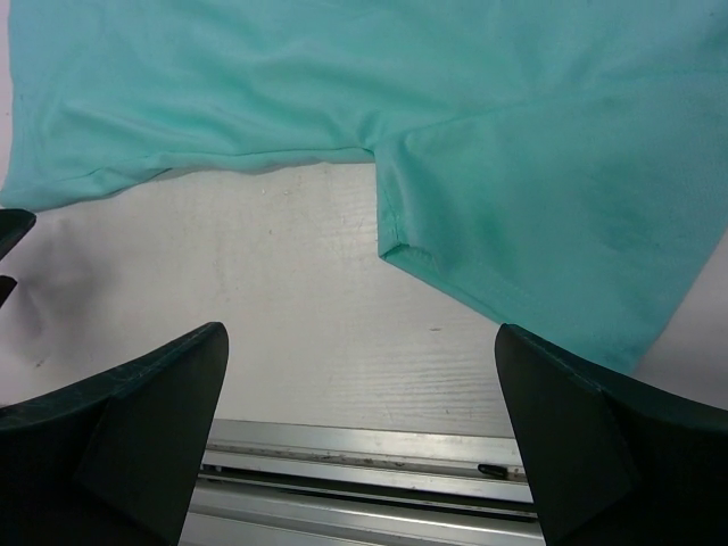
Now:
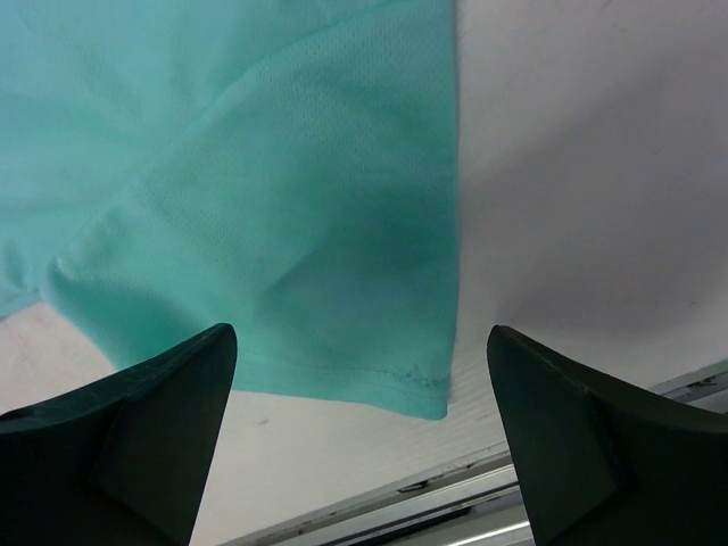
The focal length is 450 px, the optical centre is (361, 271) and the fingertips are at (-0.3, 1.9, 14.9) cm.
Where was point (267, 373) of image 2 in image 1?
[488, 288]
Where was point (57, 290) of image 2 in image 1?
[393, 153]
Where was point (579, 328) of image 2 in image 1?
out of view
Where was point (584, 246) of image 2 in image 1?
out of view
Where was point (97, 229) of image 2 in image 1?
[450, 129]
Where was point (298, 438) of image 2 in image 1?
[453, 357]
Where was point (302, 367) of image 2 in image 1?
[530, 297]
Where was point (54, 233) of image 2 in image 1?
[415, 119]
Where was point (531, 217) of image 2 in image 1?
out of view
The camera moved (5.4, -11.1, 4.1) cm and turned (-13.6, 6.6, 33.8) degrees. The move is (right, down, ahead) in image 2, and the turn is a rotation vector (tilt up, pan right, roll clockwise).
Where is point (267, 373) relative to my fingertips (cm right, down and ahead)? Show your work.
Same point in image 1: (488, 288)
Lens distortion: small
Corrected for the turn = (488, 288) rotated by (13.6, -6.6, -33.8) degrees = (397, 127)
Disparity in y = 127 - 373 = -246 px
Pixels from centre = 127 - 271 = -144 px
Depth = (focal length * move down - pixels from centre * move ahead) / disparity = (450 * (-11.1) - (-144) * 4.1) / (-246) = (-4995 - (-590.4)) / (-246) = -4404.6 / (-246) = 17.9 cm
Right of the camera = (x - centre x) * depth / focal length = (267 - 361) * 17.9 / 450 = -3.7 cm
Down from the camera = (y - centre y) * depth / focal length = (373 - 271) * 17.9 / 450 = 4.1 cm
From the fingertips = (right, down, depth) - fingertips = (-3.7, 4.1, 17.9) - (-0.3, 1.9, 14.9) = (-3.4, 2.2, 3.0) cm
Between the fingers? no
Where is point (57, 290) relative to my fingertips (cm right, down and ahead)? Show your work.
Same point in image 1: (393, 153)
Lens distortion: small
Corrected for the turn = (393, 153) rotated by (13.6, -6.6, -33.8) degrees = (233, 52)
Disparity in y = 52 - 290 = -238 px
Pixels from centre = 52 - 271 = -219 px
Depth = (focal length * move down - pixels from centre * move ahead) / disparity = (450 * (-11.1) - (-219) * 4.1) / (-238) = (-4995 - (-897.9)) / (-238) = -4097.1 / (-238) = 17.2 cm
Right of the camera ~ -11.8 cm
Down from the camera ~ 0.7 cm
From the fingertips = (right, down, depth) - fingertips = (-11.8, 0.7, 17.2) - (-0.3, 1.9, 14.9) = (-11.5, -1.2, 2.3) cm
Between the fingers? no
